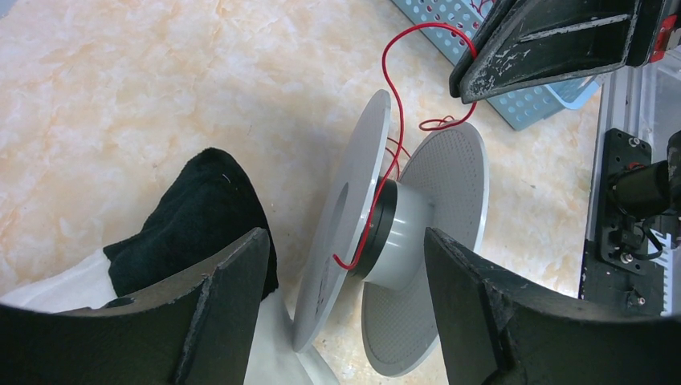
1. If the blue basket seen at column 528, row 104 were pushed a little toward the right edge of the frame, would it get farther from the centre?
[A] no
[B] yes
B
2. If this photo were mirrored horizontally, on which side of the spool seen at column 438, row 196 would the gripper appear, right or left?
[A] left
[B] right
B
